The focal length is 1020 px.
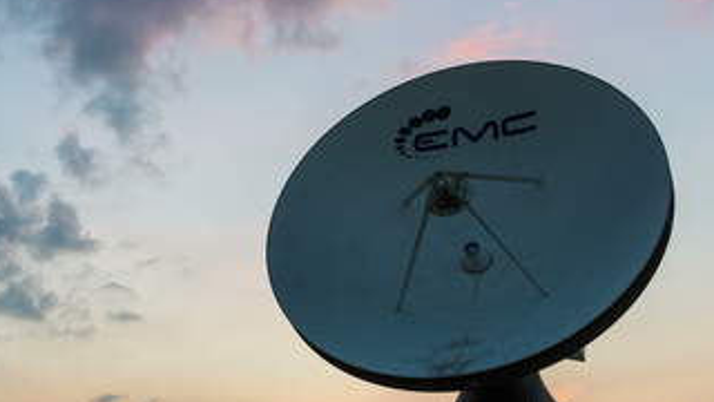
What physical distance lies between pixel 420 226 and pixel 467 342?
6.20 metres

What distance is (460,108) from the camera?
44.5m

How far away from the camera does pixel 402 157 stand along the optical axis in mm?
45005

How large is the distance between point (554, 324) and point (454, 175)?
28.7ft

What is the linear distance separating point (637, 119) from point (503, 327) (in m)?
9.27

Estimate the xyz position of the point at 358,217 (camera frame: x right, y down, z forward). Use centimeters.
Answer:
(2, 73, 4394)

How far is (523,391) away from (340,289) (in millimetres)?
12275

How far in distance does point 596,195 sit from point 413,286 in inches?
307

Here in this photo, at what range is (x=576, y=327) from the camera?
1417 inches

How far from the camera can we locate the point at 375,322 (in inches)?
1591

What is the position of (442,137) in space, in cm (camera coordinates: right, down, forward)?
(362, -270, 4448)

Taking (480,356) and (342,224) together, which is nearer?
(480,356)

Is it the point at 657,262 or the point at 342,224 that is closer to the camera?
the point at 657,262

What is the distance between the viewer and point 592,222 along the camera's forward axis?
38.8 m

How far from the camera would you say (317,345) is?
39648mm

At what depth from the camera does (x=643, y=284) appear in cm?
3638

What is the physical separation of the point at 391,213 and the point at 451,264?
12.7ft

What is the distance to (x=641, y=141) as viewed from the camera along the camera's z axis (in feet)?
128

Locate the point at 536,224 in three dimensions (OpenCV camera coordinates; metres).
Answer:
(6.85, 0.93, 40.34)

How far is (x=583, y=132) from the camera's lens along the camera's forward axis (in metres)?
40.7
